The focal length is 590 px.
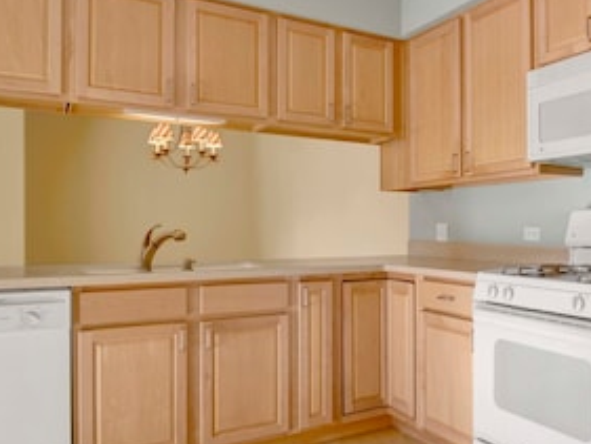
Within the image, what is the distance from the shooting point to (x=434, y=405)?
2760mm

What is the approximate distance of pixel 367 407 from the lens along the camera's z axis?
3.15m

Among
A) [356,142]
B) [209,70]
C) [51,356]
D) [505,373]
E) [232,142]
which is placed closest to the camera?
[505,373]

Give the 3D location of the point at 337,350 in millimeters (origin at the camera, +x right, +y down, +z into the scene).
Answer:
(233, 663, 3095)

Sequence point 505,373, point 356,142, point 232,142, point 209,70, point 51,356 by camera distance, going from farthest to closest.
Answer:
point 232,142 > point 356,142 > point 209,70 > point 51,356 > point 505,373

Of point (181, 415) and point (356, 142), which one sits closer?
point (181, 415)

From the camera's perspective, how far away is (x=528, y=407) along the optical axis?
79.6 inches

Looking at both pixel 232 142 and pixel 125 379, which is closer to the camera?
pixel 125 379

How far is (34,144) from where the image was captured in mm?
5669

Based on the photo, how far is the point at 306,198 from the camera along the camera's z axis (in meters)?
5.38

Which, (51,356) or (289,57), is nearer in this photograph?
(51,356)

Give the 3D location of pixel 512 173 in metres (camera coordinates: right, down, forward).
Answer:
(1.04, -0.24, 2.71)

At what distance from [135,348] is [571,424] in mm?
1812

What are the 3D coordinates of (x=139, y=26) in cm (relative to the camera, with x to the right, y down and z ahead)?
(-68, -91, 304)

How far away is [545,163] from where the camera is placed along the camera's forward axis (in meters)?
2.52

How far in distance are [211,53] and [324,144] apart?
1.87 metres

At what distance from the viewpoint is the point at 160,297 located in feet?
9.11

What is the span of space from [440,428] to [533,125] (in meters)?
1.47

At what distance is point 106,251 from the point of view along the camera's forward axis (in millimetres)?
5938

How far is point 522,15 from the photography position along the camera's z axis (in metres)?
2.60

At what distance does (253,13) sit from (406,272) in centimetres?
155

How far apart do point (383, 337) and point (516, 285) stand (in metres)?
1.21

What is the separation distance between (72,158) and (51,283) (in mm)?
3376
